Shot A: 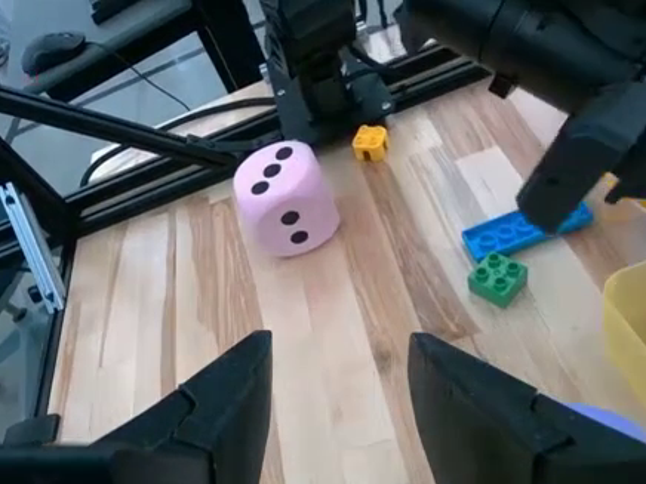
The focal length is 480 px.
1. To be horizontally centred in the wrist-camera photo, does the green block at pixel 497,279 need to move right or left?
left
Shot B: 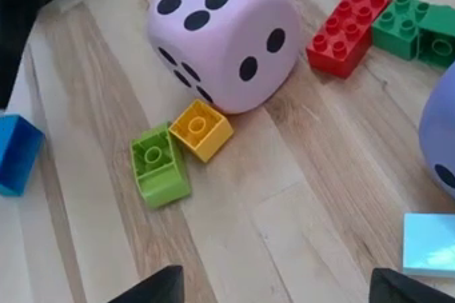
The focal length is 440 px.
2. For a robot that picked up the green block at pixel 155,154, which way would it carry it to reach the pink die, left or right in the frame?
right
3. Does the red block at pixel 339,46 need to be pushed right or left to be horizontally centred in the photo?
left
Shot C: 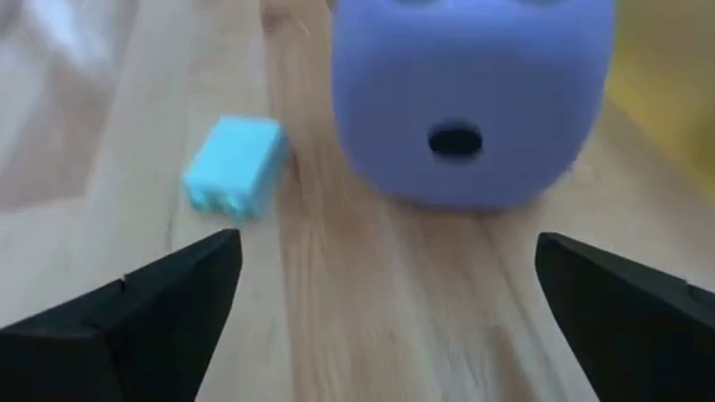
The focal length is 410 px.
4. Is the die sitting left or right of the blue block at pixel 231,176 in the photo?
right
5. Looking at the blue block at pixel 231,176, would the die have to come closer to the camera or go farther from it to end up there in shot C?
farther
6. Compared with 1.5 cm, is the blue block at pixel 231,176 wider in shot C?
Yes
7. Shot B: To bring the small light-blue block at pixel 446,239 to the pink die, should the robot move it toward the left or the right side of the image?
left
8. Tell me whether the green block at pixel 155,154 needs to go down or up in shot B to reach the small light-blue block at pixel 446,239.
down
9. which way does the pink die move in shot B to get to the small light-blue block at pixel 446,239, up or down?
down
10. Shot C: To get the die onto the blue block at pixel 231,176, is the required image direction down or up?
down
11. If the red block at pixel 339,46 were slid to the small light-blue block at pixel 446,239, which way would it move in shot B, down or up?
down
